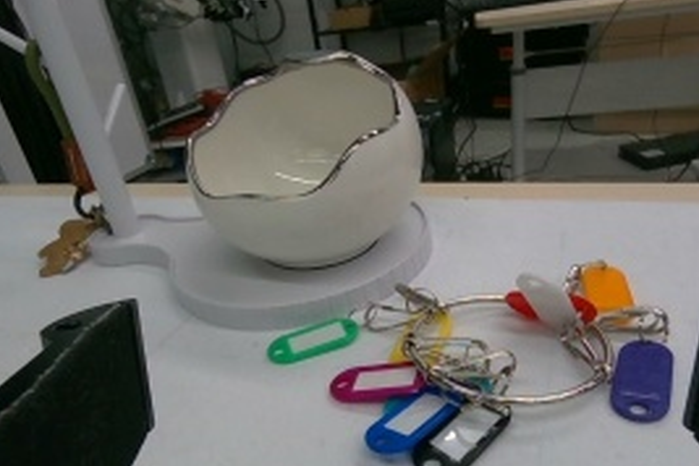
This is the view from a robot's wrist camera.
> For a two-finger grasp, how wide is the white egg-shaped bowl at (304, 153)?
The real width of the white egg-shaped bowl at (304, 153) is roughly 0.122m.
